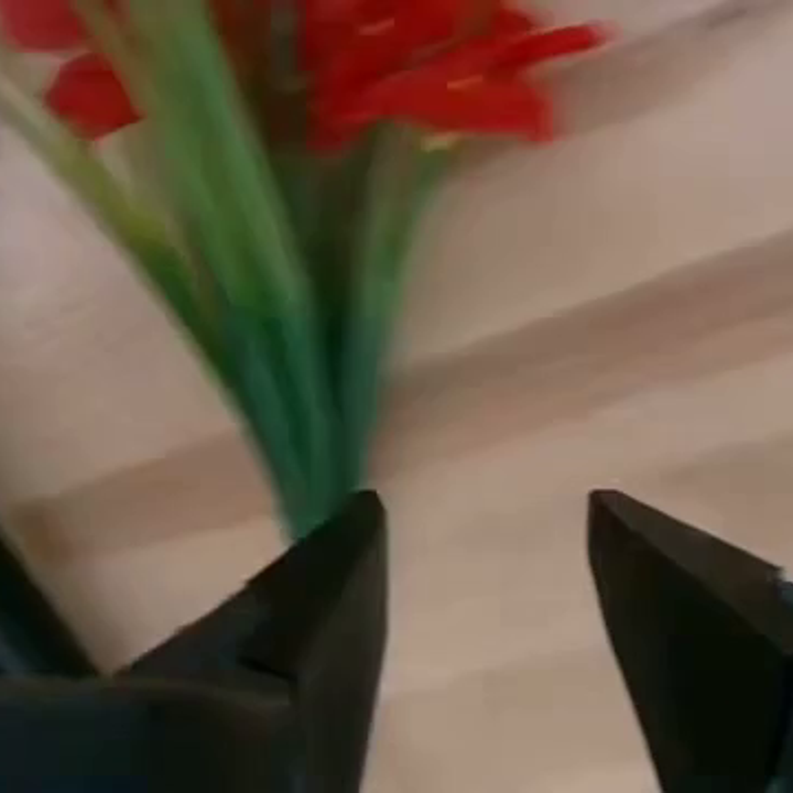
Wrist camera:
How far ahead, along the approach direction, is the green stems at (285,377) from the gripper fingers? Round it. Write numbers in words. Five centimetres.
alignment move for the green stems at (285,377)? Round it. Write numbers in words. Left by four centimetres, up by one centimetre.
